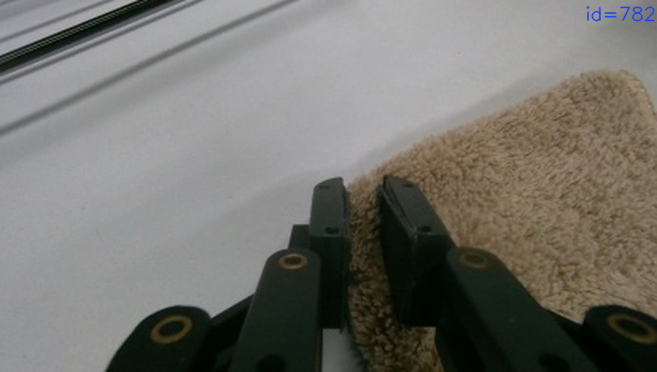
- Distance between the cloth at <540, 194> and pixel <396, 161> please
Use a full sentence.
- The 3D distance between the cloth at <540, 194> and pixel <396, 161> comes to 4.2 centimetres.
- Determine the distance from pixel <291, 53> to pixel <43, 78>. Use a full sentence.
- The distance from pixel <291, 53> to pixel <43, 78> is 9.1 centimetres.
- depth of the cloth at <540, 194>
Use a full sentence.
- From where the picture was taken, the cloth at <540, 194> is about 9.9 centimetres away.
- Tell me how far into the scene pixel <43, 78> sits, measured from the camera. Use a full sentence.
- In camera coordinates, pixel <43, 78> has a depth of 12.5 centimetres.
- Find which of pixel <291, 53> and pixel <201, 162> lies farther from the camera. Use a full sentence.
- Measured from the camera, the farther of pixel <291, 53> and pixel <201, 162> is pixel <291, 53>.
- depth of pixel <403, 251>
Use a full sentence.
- The distance between the lens and pixel <403, 251> is 7.7 centimetres.
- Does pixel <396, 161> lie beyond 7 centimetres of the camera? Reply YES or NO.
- YES
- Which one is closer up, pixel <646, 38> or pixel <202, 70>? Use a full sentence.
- Out of pixel <646, 38> and pixel <202, 70>, closest to the camera is pixel <202, 70>.
